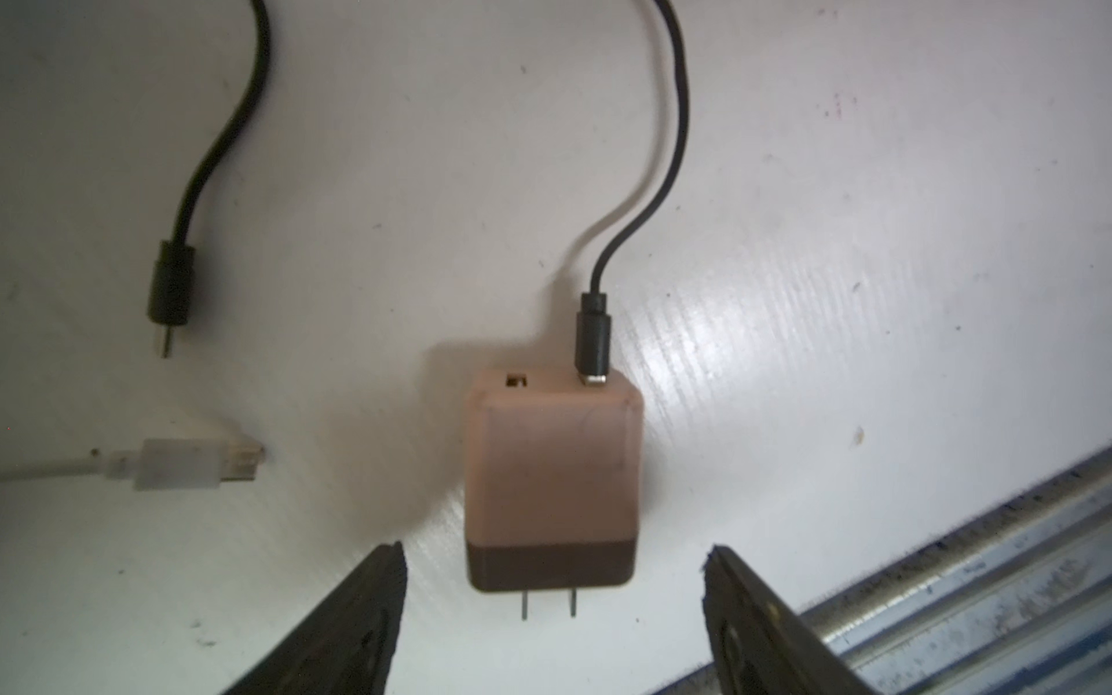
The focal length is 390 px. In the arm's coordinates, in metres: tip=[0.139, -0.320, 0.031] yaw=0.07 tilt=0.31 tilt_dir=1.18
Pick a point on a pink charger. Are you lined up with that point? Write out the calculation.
Pink charger: at (551, 476)
Spot straight below the gripper: (554, 565)
Gap right in the image ~ -0.001 m
Gap up in the image ~ 0.024 m
Image right, in the arm's axes = (cos(yaw), sin(yaw)) = (cos(0.07), sin(0.07)) = (0.998, 0.070)
Image up, in the arm's axes = (-sin(yaw), cos(yaw)) = (-0.070, 0.998)
Move = gap right * image right + gap up * image up = -0.001 * (0.998, 0.070) + 0.024 * (-0.070, 0.998) = (-0.003, 0.024) m
Goal = tip + move = (0.139, -0.320) + (-0.003, 0.024) = (0.136, -0.296) m
Distance to move = sqrt((-0.003)**2 + 0.024**2) = 0.024 m
Lined up (within 0.02 m)? 0.024 >= 0.02, so no
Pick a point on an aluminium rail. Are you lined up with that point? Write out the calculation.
Aluminium rail: at (991, 600)
Spot straight below the gripper: (554, 565)
Gap right in the image ~ 0.157 m
Gap up in the image ~ -0.041 m
Image right, in the arm's axes = (cos(yaw), sin(yaw)) = (cos(0.07), sin(0.07)) = (0.998, 0.070)
Image up, in the arm's axes = (-sin(yaw), cos(yaw)) = (-0.070, 0.998)
Move = gap right * image right + gap up * image up = 0.157 * (0.998, 0.070) + (-0.041) * (-0.070, 0.998) = (0.160, -0.030) m
Goal = tip + move = (0.139, -0.320) + (0.160, -0.030) = (0.299, -0.350) m
Distance to move = sqrt(0.160**2 + (-0.030)**2) = 0.163 m
Lined up (within 0.02 m)? 0.163 >= 0.02, so no
